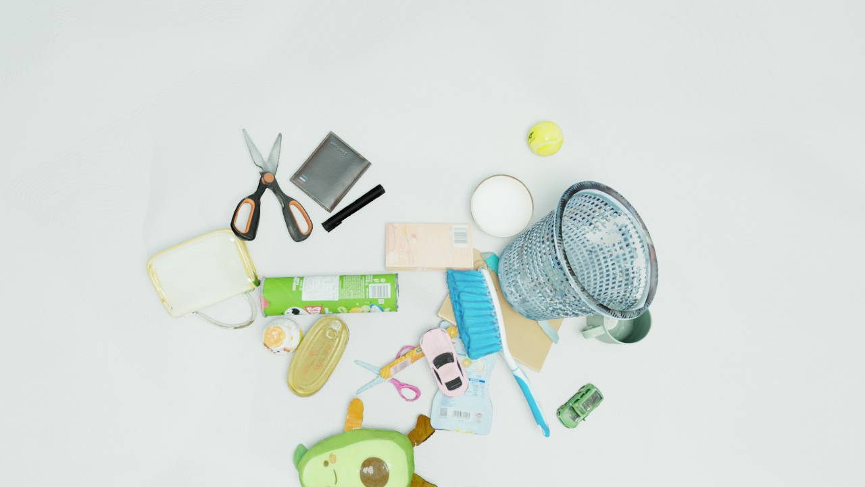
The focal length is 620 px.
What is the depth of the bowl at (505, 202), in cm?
112.7
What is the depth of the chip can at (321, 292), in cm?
108.3
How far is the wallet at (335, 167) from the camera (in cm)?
113.5
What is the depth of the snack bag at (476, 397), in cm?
109.3
